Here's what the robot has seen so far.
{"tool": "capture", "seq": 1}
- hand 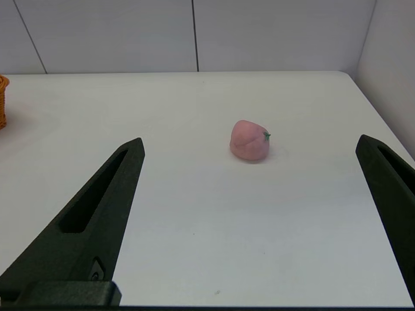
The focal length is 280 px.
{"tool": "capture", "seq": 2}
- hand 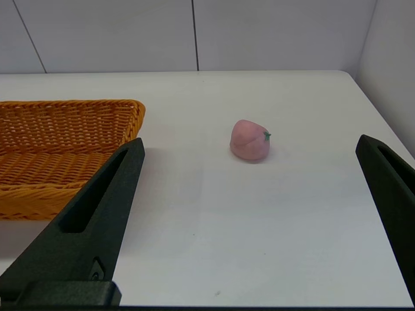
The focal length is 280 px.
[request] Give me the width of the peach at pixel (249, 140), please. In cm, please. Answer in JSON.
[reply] {"result_cm": 5.5}
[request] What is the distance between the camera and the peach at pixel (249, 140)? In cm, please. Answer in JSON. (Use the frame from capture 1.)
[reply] {"result_cm": 37.5}
